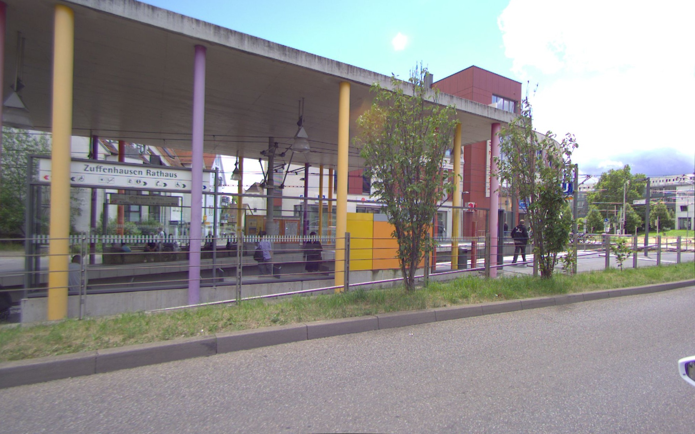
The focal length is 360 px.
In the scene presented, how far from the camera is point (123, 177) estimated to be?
734 cm

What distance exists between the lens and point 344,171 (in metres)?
9.22

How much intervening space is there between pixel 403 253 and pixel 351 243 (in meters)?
3.67

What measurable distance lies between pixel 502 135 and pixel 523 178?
1.21 m

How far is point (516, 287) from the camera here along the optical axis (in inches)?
276

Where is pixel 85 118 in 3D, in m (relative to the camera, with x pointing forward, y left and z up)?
(14.33, 10.64, 3.90)

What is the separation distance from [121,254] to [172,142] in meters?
5.82

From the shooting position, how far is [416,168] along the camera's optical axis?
20.4 feet

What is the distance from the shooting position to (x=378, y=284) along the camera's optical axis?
10.3 m

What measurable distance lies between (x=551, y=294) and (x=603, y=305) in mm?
918

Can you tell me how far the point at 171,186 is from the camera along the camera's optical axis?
7.77m

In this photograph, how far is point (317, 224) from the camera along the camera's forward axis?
22154mm

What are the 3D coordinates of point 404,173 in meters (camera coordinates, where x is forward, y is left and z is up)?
(6.13, -0.93, 0.76)

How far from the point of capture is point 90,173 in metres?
7.08

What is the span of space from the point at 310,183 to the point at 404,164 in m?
21.7

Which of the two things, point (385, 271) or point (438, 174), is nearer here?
point (438, 174)

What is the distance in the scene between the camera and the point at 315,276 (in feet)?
30.8

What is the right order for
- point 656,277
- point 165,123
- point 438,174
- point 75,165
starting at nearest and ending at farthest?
point 438,174 → point 75,165 → point 656,277 → point 165,123

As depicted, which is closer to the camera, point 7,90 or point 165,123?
point 7,90

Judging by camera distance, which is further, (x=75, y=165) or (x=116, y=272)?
(x=116, y=272)

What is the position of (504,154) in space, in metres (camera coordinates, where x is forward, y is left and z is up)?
(8.41, -3.64, 1.48)

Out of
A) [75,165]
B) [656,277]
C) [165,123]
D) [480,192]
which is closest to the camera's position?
[75,165]

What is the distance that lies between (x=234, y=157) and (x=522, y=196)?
1460 centimetres
